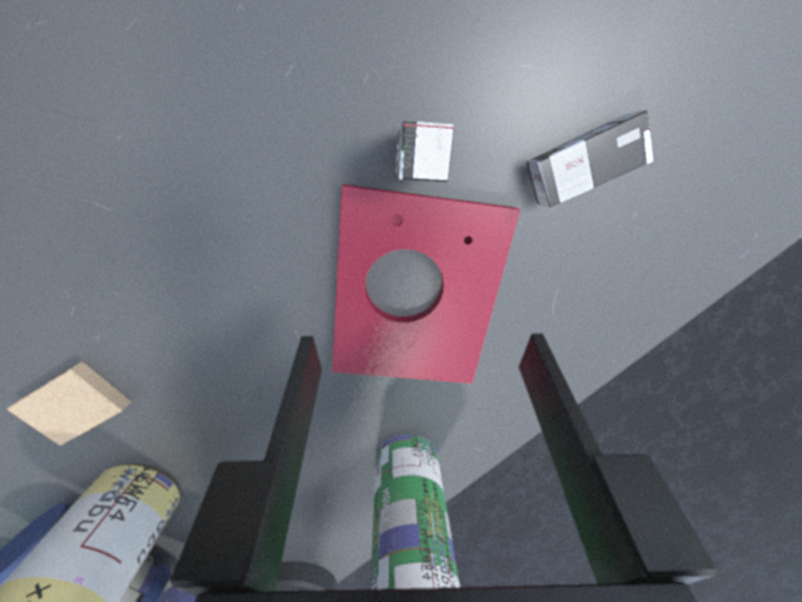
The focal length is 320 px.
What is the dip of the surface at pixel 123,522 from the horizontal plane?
Approx. 90°.

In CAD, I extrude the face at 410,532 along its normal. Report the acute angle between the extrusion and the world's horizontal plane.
Approx. 0°.

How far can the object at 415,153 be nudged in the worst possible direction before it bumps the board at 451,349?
Approx. 1 cm.

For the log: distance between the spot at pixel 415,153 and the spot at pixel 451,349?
Approx. 14 cm.

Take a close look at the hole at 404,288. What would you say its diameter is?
Approx. 5 cm.

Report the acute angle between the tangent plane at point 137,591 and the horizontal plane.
Approx. 82°.

